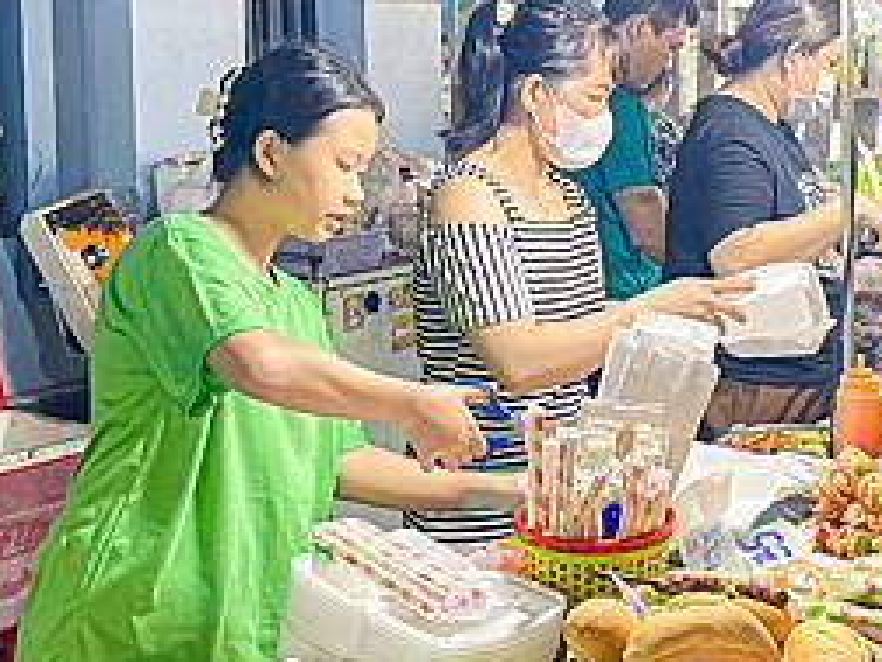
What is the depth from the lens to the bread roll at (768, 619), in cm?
223.0
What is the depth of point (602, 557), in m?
2.467
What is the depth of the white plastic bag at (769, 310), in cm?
363.9
